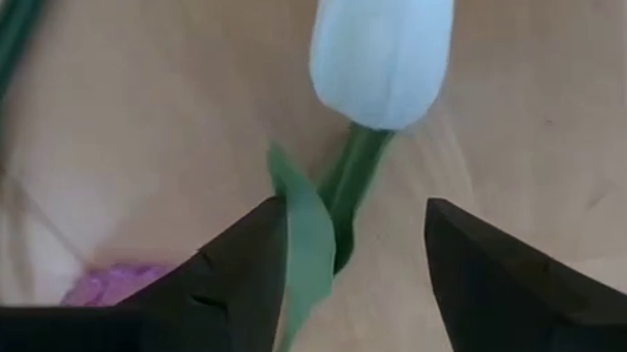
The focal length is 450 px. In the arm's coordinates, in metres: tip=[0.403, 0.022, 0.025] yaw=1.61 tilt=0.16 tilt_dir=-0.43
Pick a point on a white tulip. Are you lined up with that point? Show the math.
White tulip: at (384, 17)
Going straight down, the gripper lands at: (360, 159)
Offset right in the image ~ 0.002 m
Offset up in the image ~ 0.049 m
Image right, in the arm's axes = (cos(yaw), sin(yaw)) = (cos(1.61), sin(1.61)) = (-0.039, 0.999)
Image up, in the arm's axes = (-sin(yaw), cos(yaw)) = (-0.999, -0.039)
Move = offset right * image right + offset up * image up = 0.002 * (-0.039, 0.999) + 0.049 * (-0.999, -0.039) = (-0.049, 0.000) m
New position = tip + move = (0.403, 0.022) + (-0.049, 0.000) = (0.354, 0.022) m
Distance to move = sqrt((-0.049)**2 + 0.000**2) = 0.049 m
Lined up (within 0.02 m)? 0.049 >= 0.02, so no
